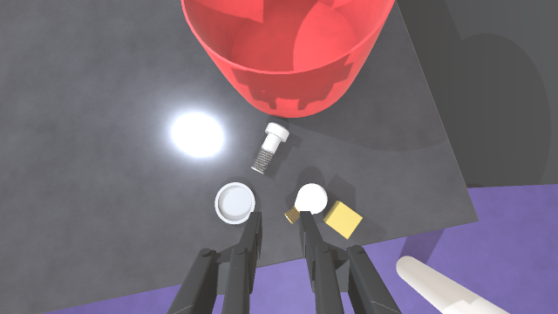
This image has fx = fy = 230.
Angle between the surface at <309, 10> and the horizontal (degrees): 0
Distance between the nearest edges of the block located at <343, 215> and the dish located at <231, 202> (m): 0.090
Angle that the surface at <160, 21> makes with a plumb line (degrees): 90
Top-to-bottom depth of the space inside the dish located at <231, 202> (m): 0.007
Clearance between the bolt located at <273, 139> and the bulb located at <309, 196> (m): 0.051
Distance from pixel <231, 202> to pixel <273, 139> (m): 0.104
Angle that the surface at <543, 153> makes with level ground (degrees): 90
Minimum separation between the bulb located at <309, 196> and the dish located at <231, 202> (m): 0.042
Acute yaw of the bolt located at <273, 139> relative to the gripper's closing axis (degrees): 62
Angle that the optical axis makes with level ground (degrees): 79
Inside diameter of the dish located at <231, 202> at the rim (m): 0.047
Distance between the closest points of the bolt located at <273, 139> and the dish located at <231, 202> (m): 0.024
